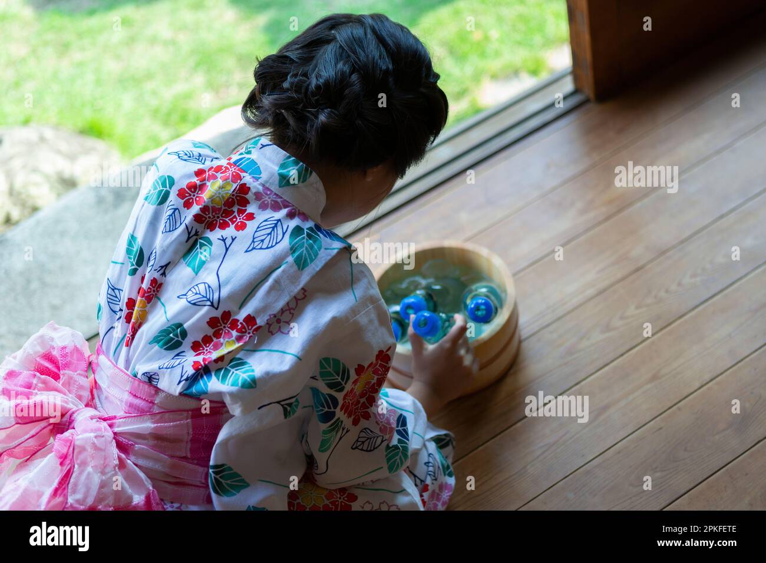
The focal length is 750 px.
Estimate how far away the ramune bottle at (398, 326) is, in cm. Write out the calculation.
Endpoints: (393, 304), (400, 342)
True size ≈ 7.6 cm
Size in the image = √((400 - 393)² + (342 - 304)²) = 39 px
Distance = focal length × true size / size in the image = 750 × 7.6 / 39 = 146.2 cm
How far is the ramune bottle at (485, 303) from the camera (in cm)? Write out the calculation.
Endpoints: (483, 282), (482, 324)
True size ≈ 8.2 cm
Size in the image = √((483 - 482)² + (324 - 282)²) = 42 px
Distance = focal length × true size / size in the image = 750 × 8.2 / 42 = 146.4 cm
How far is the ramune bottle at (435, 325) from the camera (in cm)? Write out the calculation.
Endpoints: (411, 324), (453, 324)
True size ≈ 8.0 cm
Size in the image = 453 - 411 = 42 px
Distance = focal length × true size / size in the image = 750 × 8.0 / 42 = 142.9 cm
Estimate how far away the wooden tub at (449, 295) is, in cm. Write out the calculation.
Endpoints: (467, 243), (467, 393)
True size ≈ 28.7 cm
Size in the image = 393 - 243 = 150 px
Distance = focal length × true size / size in the image = 750 × 28.7 / 150 = 143.5 cm
